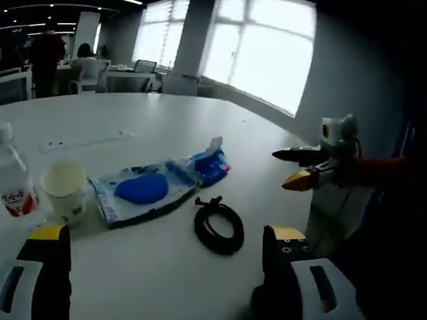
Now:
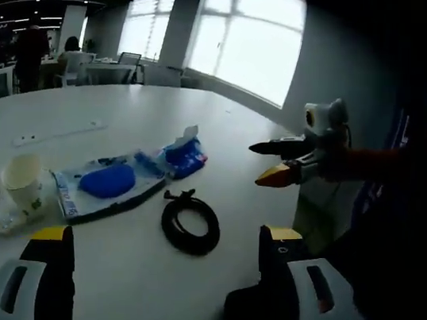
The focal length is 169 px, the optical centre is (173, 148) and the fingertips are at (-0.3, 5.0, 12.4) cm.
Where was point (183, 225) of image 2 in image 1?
[214, 228]
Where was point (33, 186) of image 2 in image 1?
[77, 193]
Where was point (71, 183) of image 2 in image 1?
[107, 189]
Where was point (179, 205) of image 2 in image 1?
[209, 210]
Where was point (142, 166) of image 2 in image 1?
[173, 174]
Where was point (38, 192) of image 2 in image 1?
[81, 199]
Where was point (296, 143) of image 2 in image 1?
[313, 152]
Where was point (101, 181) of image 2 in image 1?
[137, 188]
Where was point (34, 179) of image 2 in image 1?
[78, 187]
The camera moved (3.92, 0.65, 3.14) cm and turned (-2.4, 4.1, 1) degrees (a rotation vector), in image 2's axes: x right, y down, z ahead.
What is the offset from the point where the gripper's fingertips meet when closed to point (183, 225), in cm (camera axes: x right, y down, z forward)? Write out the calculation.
Match in image 1: (214, 228)
Lens distortion: too large to triangulate
Depth by eye ≈ 26.5 cm
Right of the camera ≈ 1.7 cm
Down from the camera ≈ 13.0 cm
From the fingertips = (right, down, depth) − fingertips = (1.7, 13.0, 26.5) − (-0.3, 5.0, 12.4) = (2.0, 8.0, 14.1) cm
Between the fingers? no
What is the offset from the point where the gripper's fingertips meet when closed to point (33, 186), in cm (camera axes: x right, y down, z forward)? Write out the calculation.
Match in image 1: (77, 193)
Lens distortion: too large to triangulate
Depth by eye ≈ 16.0 cm
Right of the camera ≈ -18.2 cm
Down from the camera ≈ 4.9 cm
From the fingertips = (right, down, depth) − fingertips = (-18.2, 4.9, 16.0) − (-0.3, 5.0, 12.4) = (-17.9, -0.1, 3.6) cm
Between the fingers? no
